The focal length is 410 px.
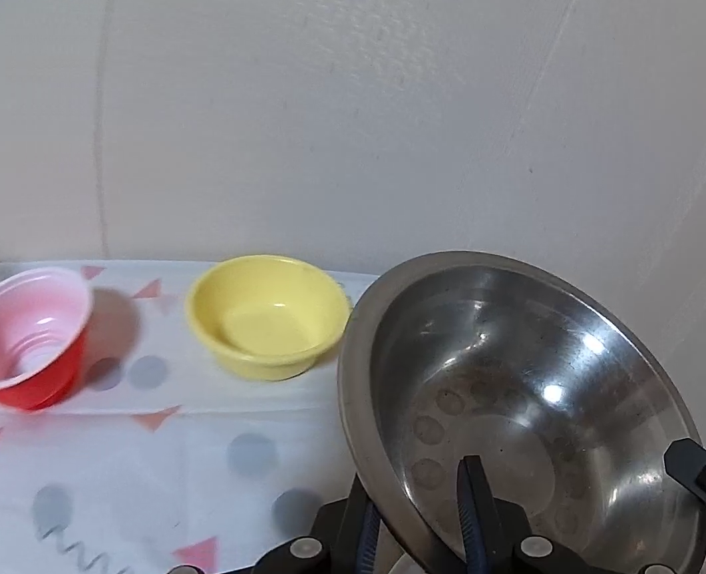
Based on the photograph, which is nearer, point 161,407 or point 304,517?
point 304,517

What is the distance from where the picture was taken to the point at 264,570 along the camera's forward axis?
0.210 feet

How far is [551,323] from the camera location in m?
0.179

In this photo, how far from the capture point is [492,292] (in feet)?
0.587

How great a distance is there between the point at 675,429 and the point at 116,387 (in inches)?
12.23

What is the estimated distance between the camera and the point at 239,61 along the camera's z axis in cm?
28.2

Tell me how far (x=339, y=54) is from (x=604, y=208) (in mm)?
364

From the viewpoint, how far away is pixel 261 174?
0.345m

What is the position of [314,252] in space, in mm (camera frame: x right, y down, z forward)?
(-38, -34, 401)

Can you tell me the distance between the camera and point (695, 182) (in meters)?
0.437

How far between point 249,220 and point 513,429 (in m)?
0.289

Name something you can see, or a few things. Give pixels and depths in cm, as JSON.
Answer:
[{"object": "yellow bowl", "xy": [268, 316], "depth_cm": 30.5}, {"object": "patterned tablecloth", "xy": [88, 496], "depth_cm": 16.3}]

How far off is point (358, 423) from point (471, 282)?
92 mm

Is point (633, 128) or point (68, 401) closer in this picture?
point (68, 401)

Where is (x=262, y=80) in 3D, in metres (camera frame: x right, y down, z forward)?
(-0.077, -0.167, 0.296)

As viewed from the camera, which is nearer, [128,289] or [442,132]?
[128,289]

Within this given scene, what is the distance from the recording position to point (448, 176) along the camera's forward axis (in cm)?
38.3

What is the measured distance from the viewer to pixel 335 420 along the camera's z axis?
0.240 meters
